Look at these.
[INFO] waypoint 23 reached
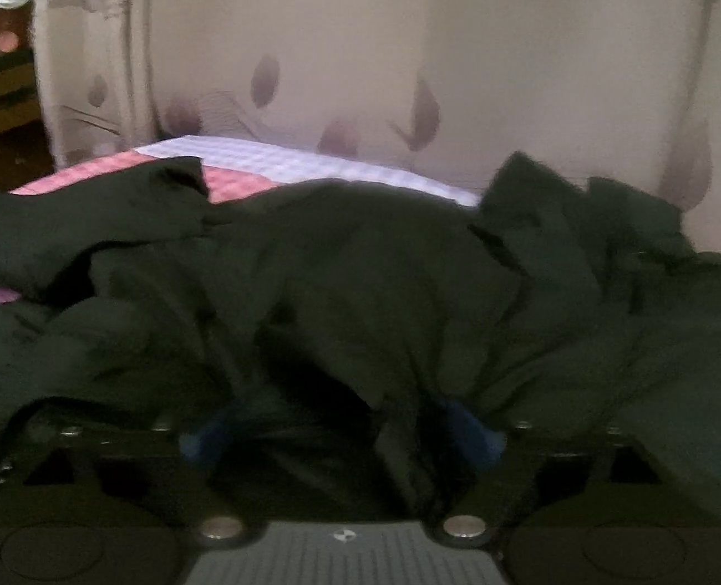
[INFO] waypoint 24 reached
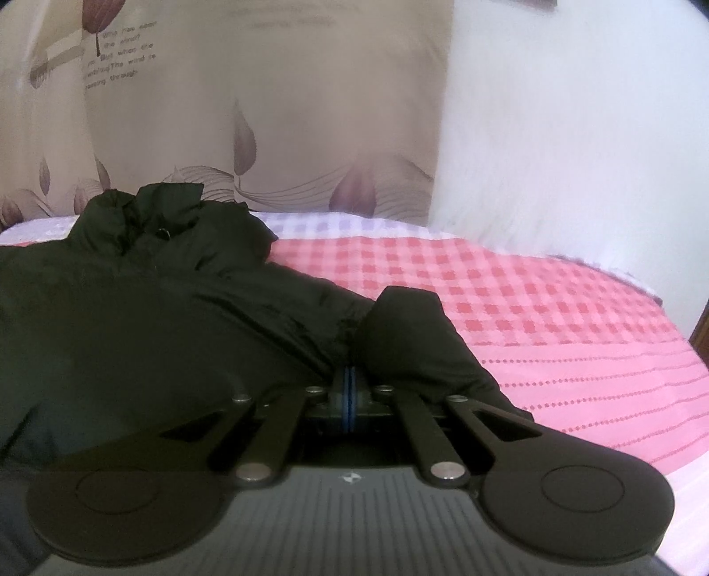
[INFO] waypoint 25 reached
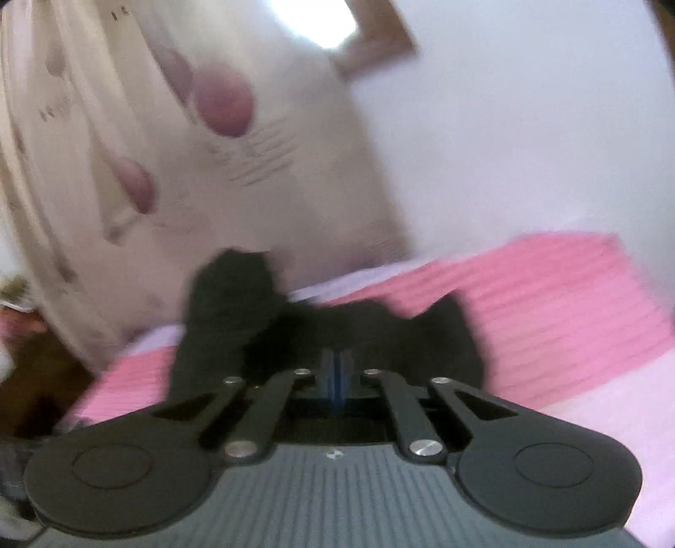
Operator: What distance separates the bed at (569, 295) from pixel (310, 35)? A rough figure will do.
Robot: 0.49 m
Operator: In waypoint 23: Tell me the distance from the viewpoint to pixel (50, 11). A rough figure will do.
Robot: 0.55 m
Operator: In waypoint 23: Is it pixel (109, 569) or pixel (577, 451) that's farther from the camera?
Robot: Pixel (577, 451)
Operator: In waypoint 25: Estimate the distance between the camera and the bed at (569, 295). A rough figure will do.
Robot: 0.28 m
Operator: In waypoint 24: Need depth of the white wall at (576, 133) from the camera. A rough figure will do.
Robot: 0.30 m
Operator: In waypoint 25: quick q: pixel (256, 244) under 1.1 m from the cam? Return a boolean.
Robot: True
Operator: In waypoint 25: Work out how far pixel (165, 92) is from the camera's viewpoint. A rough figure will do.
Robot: 0.43 m
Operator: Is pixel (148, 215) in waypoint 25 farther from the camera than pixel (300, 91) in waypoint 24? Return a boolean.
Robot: True
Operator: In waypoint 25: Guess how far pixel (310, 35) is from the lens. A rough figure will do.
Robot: 0.36 m
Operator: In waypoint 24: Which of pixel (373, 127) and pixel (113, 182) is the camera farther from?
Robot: Pixel (113, 182)
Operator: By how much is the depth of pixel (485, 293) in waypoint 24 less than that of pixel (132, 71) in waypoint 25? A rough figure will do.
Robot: 0.14 m
